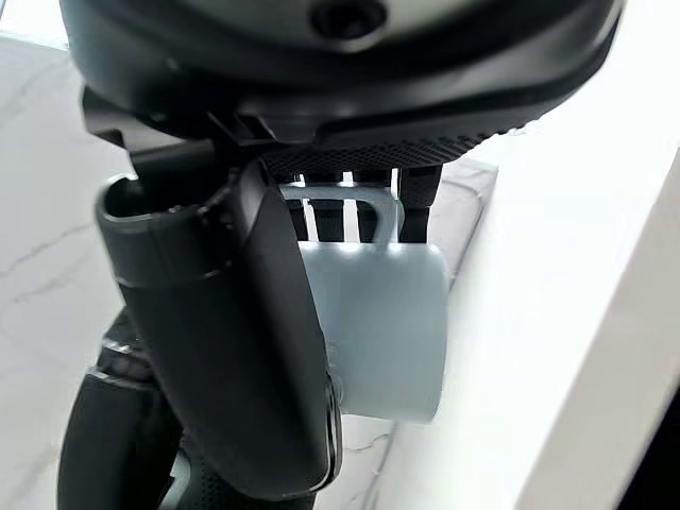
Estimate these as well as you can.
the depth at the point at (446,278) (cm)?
13.6 cm

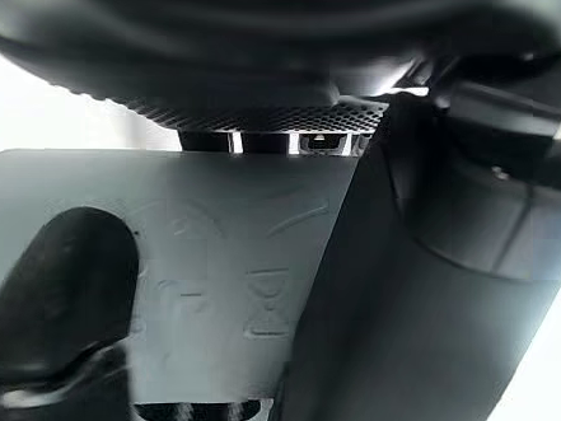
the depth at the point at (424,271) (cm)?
5.9 cm

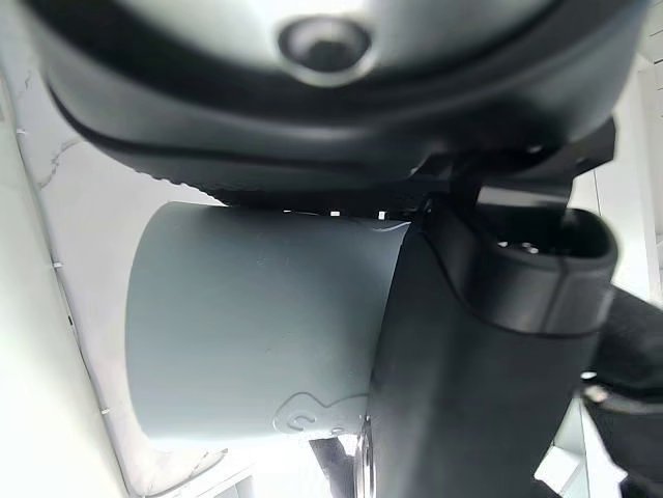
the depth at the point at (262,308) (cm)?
8.7 cm

